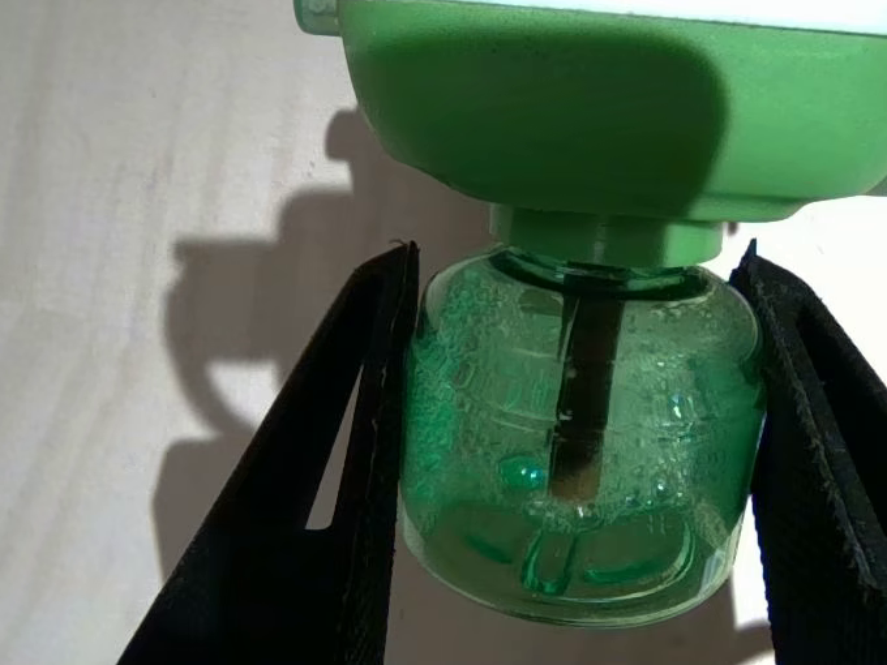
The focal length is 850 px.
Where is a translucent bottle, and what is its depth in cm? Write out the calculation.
Pixel: (585, 382)
Endpoints: (561, 622), (599, 267)
Size in pixels = sqrt((599 - 561)^2 + (622 - 267)^2) = 357 px
Actual size ≈ 4.5 cm
Distance = focal length * actual size / size in pixels = 850 * 4.5 / 357 = 10.7 cm
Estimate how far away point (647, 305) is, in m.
0.104
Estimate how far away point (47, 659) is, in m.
0.165
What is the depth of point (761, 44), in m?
0.082
